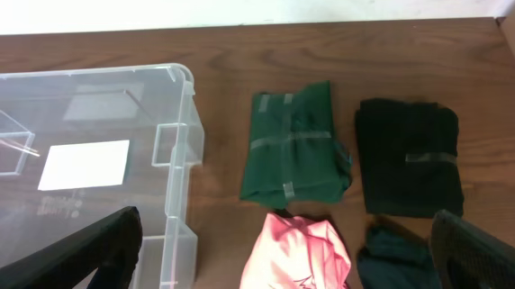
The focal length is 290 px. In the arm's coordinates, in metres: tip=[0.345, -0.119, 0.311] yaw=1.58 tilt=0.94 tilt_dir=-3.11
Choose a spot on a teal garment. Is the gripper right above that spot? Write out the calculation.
Teal garment: pixel (297, 171)
Going straight down, the gripper lands at: (293, 272)
Error right in the image ≈ 0.007 m
Error up in the image ≈ 0.123 m
Image right, in the arm's axes = (cos(yaw), sin(yaw)) = (cos(1.58), sin(1.58)) = (-0.009, 1.000)
Image up, in the arm's axes = (-sin(yaw), cos(yaw)) = (-1.000, -0.009)
Move = error right × image right + error up × image up = 0.007 × (-0.009, 1.000) + 0.123 × (-1.000, -0.009) = (-0.123, 0.006) m
New position = tip + move = (0.345, -0.119) + (-0.123, 0.006) = (0.222, -0.113) m
Length of the move = √((-0.123)² + 0.006²) = 0.123 m
Lined up (within 0.02 m)? 0.123 ≥ 0.02, so no
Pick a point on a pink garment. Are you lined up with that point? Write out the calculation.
Pink garment: pixel (299, 260)
Going straight down, the gripper lands at: (293, 272)
Error right in the image ≈ 0.007 m
Error up in the image ≈ 0.012 m
Image right, in the arm's axes = (cos(yaw), sin(yaw)) = (cos(1.58), sin(1.58)) = (-0.009, 1.000)
Image up, in the arm's axes = (-sin(yaw), cos(yaw)) = (-1.000, -0.009)
Move = error right × image right + error up × image up = 0.007 × (-0.009, 1.000) + 0.012 × (-1.000, -0.009) = (-0.012, 0.007) m
New position = tip + move = (0.345, -0.119) + (-0.012, 0.007) = (0.333, -0.112) m
Length of the move = √((-0.012)² + 0.007²) = 0.014 m
Lined up (within 0.02 m)? 0.014 < 0.02, so yes
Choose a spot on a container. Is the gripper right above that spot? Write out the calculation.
Container: pixel (119, 103)
Going straight down, the gripper lands at: (293, 272)
Error right in the image ≈ -0.250 m
Error up in the image ≈ 0.215 m
Image right, in the arm's axes = (cos(yaw), sin(yaw)) = (cos(1.58), sin(1.58)) = (-0.009, 1.000)
Image up, in the arm's axes = (-sin(yaw), cos(yaw)) = (-1.000, -0.009)
Move = error right × image right + error up × image up = -0.250 × (-0.009, 1.000) + 0.215 × (-1.000, -0.009) = (-0.213, -0.252) m
New position = tip + move = (0.345, -0.119) + (-0.213, -0.252) = (0.132, -0.371) m
Length of the move = √((-0.213)² + (-0.252)²) = 0.330 m
Lined up (within 0.02 m)? 0.330 ≥ 0.02, so no
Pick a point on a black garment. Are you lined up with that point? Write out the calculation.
Black garment: pixel (407, 131)
Going straight down, the gripper lands at: (293, 272)
Error right in the image ≈ 0.168 m
Error up in the image ≈ 0.183 m
Image right, in the arm's axes = (cos(yaw), sin(yaw)) = (cos(1.58), sin(1.58)) = (-0.009, 1.000)
Image up, in the arm's axes = (-sin(yaw), cos(yaw)) = (-1.000, -0.009)
Move = error right × image right + error up × image up = 0.168 × (-0.009, 1.000) + 0.183 × (-1.000, -0.009) = (-0.185, 0.166) m
New position = tip + move = (0.345, -0.119) + (-0.185, 0.166) = (0.160, 0.047) m
Length of the move = √((-0.185)² + 0.166²) = 0.249 m
Lined up (within 0.02 m)? 0.249 ≥ 0.02, so no
